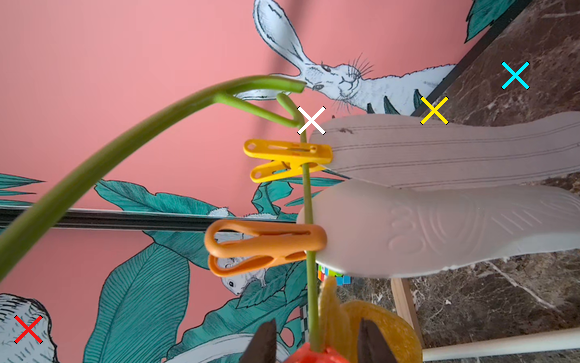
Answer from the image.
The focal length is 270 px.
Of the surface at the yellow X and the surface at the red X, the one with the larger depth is the surface at the red X.
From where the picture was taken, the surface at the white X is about 486 mm away.
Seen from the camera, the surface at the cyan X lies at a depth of 279 mm.
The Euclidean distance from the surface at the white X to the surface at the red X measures 716 mm.
